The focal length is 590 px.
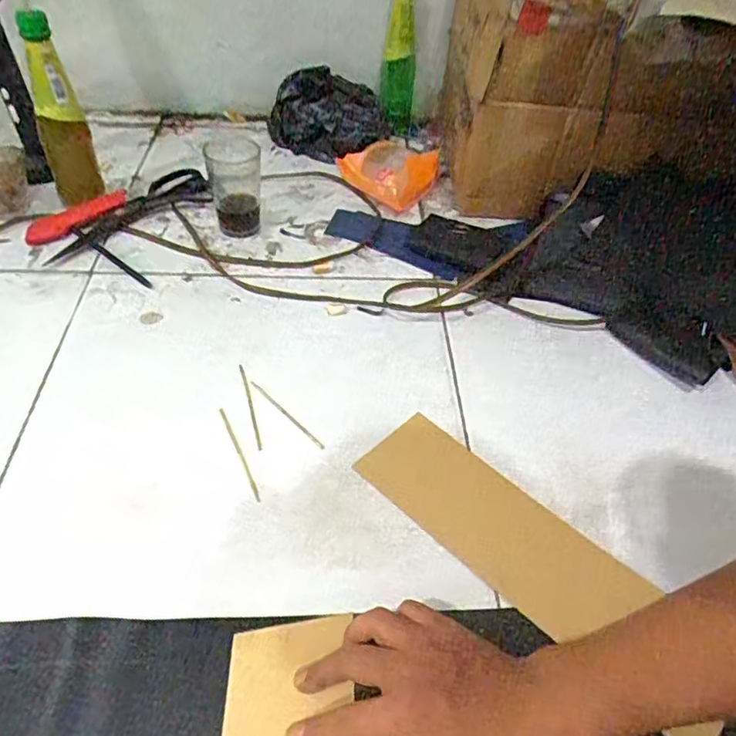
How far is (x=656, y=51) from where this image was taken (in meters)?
0.48

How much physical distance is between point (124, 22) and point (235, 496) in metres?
0.79

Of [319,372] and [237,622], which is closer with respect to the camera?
[237,622]

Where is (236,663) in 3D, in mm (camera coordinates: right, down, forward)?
(-91, 205, 410)

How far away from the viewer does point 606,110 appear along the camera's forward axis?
0.63 meters

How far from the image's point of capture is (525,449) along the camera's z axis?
0.56 m

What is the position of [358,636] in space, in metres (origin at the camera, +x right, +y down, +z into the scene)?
(-0.006, 0.175, 0.387)

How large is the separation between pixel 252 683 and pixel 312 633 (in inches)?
1.98

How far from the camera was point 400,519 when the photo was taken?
1.591ft

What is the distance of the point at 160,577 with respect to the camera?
45.2cm

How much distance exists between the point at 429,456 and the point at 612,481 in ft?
0.53

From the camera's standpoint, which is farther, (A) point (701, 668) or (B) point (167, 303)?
(B) point (167, 303)

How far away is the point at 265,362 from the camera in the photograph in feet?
1.93

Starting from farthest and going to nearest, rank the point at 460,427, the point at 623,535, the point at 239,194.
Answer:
the point at 239,194, the point at 460,427, the point at 623,535

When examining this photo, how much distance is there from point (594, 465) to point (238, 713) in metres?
0.35

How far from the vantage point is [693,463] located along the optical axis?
1.778 feet

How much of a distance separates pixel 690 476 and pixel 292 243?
50.4 cm

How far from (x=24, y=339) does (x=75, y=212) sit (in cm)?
19.1

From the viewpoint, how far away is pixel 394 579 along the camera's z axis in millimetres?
449

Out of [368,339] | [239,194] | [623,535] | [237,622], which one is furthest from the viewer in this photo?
[239,194]

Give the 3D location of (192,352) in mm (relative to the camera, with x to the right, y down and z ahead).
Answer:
(-176, -15, 594)

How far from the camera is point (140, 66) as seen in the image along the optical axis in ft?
3.06
